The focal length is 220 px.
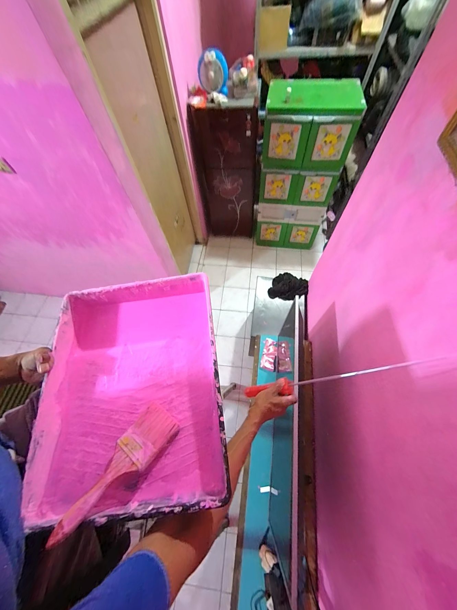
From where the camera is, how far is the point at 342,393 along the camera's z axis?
3.428 ft

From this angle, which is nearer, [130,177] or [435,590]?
[435,590]

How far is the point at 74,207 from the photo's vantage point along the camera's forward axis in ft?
4.260

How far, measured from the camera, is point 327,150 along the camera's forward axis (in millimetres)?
1988

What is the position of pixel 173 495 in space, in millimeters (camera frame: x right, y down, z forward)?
(-76, 262, 302)

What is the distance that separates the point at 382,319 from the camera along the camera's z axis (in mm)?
781

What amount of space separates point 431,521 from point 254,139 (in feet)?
9.340

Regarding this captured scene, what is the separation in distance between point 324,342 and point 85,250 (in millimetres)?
1898

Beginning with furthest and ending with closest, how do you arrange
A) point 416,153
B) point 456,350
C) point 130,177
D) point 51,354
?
point 130,177, point 416,153, point 456,350, point 51,354

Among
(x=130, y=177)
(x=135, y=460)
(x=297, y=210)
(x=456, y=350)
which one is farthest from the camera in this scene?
(x=297, y=210)

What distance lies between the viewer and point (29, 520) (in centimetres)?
28.8

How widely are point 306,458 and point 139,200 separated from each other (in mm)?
1693

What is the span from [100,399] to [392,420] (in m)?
0.854

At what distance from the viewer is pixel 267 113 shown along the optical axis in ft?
5.945

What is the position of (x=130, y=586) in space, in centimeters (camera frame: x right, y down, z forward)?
(-9.1, 26.2, 20.4)

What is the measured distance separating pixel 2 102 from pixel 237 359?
225.8cm

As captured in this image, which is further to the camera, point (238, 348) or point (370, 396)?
point (238, 348)

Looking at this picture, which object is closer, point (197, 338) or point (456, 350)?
point (197, 338)

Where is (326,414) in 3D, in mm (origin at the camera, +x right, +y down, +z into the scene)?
(532, 593, 1186)

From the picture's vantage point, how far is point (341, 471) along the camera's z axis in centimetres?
100.3

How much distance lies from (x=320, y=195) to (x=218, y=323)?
179.5cm

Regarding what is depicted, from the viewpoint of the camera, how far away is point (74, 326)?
1.445 feet

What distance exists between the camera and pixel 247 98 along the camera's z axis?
6.752 ft
